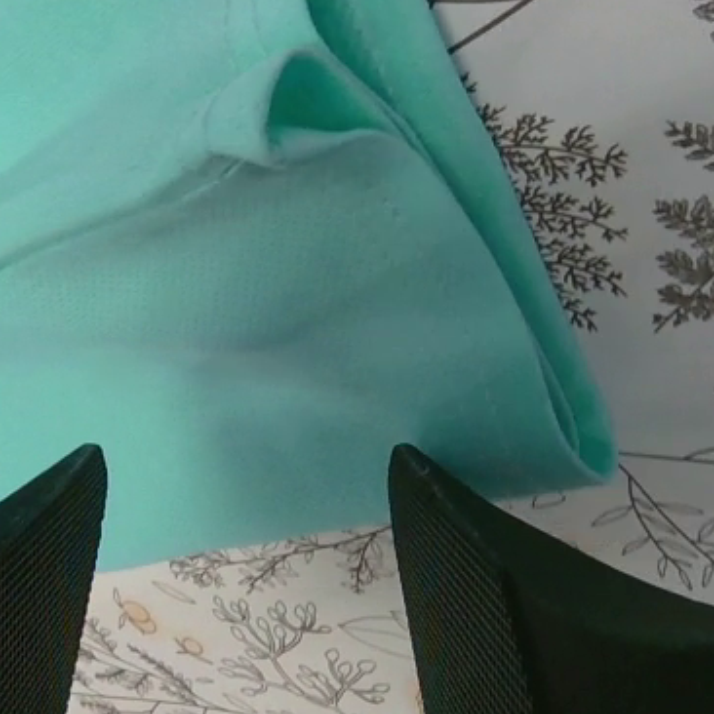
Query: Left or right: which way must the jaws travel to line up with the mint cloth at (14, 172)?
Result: Left
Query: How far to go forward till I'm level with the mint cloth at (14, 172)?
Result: 57 mm
